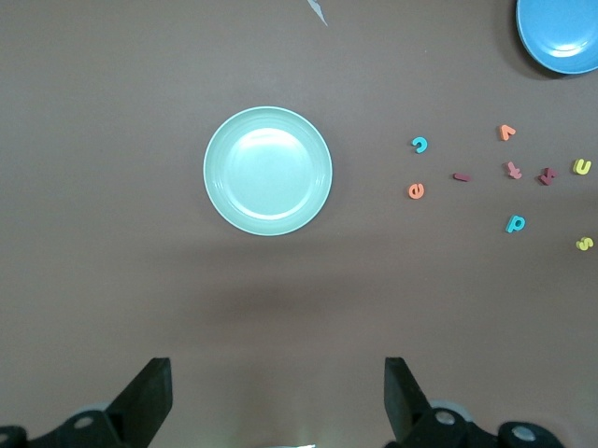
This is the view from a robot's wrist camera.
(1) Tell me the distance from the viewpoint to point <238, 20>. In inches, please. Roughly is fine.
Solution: 21
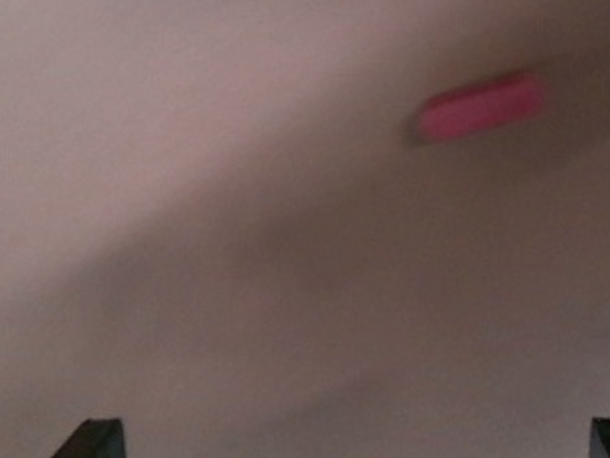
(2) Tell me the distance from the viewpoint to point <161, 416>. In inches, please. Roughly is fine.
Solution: 9
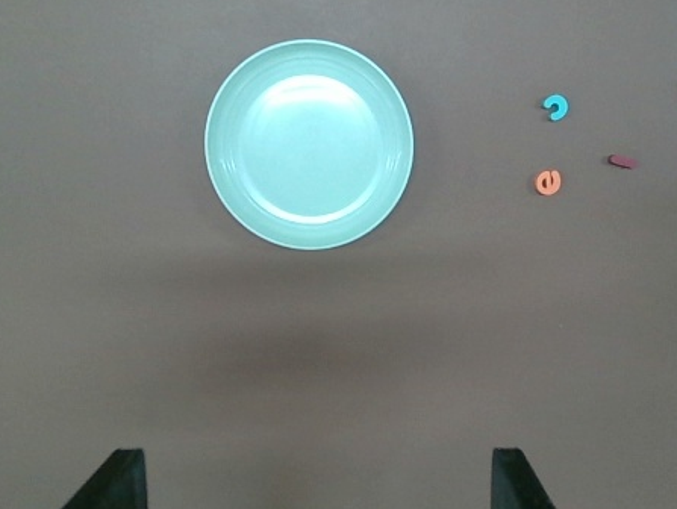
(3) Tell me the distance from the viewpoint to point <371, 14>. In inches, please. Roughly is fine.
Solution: 22
